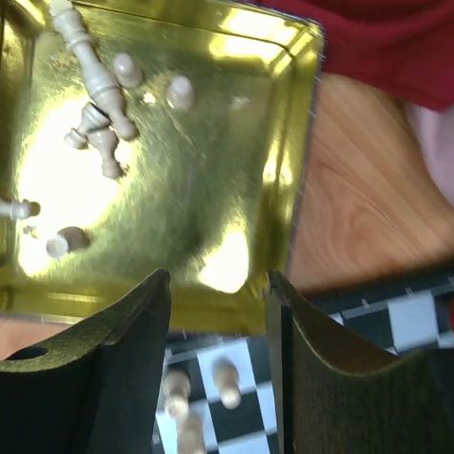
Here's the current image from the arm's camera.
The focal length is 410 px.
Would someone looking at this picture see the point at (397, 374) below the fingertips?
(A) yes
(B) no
A
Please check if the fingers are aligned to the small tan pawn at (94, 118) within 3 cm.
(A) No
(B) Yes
A
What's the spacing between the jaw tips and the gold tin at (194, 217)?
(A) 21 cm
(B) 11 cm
B
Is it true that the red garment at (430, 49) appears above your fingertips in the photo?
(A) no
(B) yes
B
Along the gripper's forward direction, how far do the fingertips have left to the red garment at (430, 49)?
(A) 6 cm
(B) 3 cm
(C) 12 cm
C
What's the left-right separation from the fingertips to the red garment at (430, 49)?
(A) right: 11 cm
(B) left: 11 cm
A
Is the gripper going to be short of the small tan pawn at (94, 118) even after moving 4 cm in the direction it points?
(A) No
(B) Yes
B
